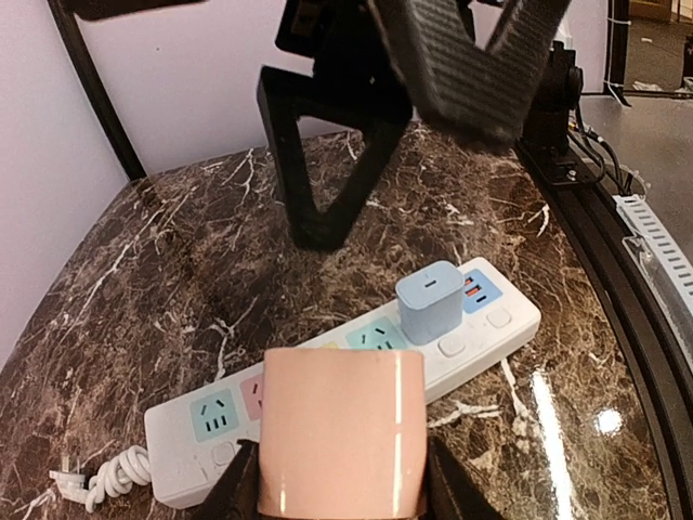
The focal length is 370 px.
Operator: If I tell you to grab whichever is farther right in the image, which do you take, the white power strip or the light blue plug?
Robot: The light blue plug.
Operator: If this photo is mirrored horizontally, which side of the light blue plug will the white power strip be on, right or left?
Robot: Right.
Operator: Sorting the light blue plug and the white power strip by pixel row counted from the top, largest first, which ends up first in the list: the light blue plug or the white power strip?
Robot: The white power strip.
